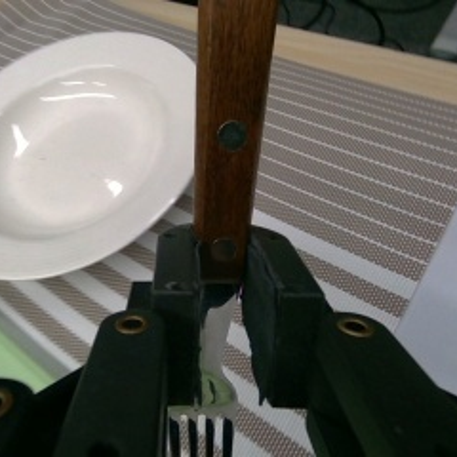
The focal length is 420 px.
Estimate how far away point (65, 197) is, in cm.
29.3
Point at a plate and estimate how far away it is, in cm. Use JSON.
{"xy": [59, 170], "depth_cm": 30.7}
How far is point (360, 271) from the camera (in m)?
0.228
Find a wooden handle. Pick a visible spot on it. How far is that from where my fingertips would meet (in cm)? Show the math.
Where the fingertips would meet: at (211, 252), depth ≈ 11.2 cm
Wooden handle: at (237, 21), depth ≈ 6.8 cm
Forward = object depth − fingertip depth = 6.8 − 11.2 = -4.4 cm
Right of the fingertips ≈ 0.1 cm
Down from the fingertips ≈ -4.1 cm
Straight-line distance = √(forward² + right² + down²) = √((-4.4)² + 0.1² + (-4.1)²) = 6.0 cm
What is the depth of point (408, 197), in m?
0.242
